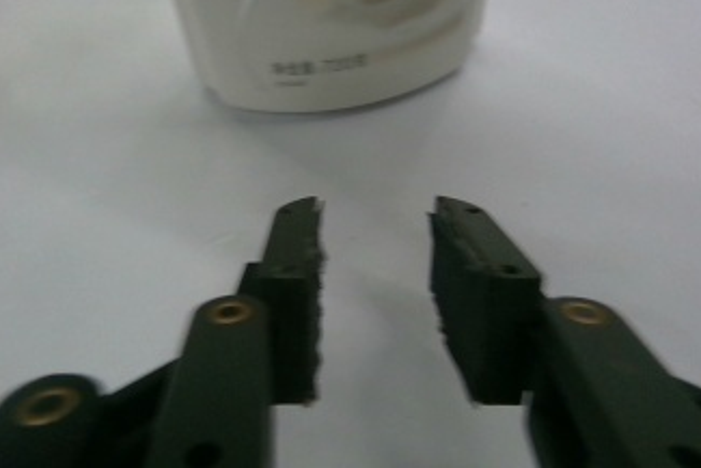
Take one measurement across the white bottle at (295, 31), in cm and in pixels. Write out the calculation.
True span ≈ 9.7 cm
Opposite edges: (186, 31), (475, 31)
Apparent span = 475 − 186 = 289 px
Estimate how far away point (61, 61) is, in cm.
18.6
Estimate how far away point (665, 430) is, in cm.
4.9
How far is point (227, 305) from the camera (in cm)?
7.1
